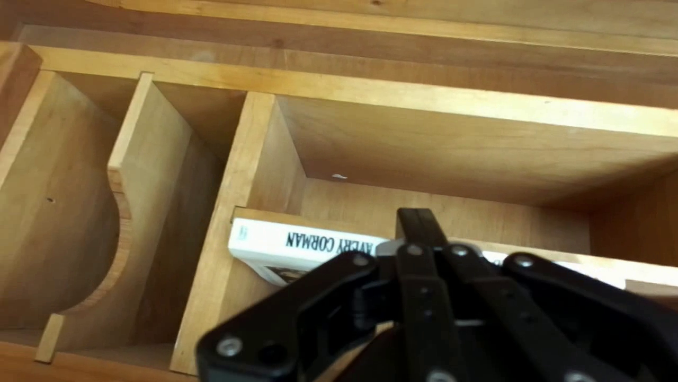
Input: The point at (120,279) and the point at (481,195): how much farther off is the second one?
Output: about 103 millimetres
Input: Give me the depth of the book at (312,242).
Output: about 196 millimetres
Input: How far does the camera sit from the point at (239,94)?
Output: about 243 millimetres
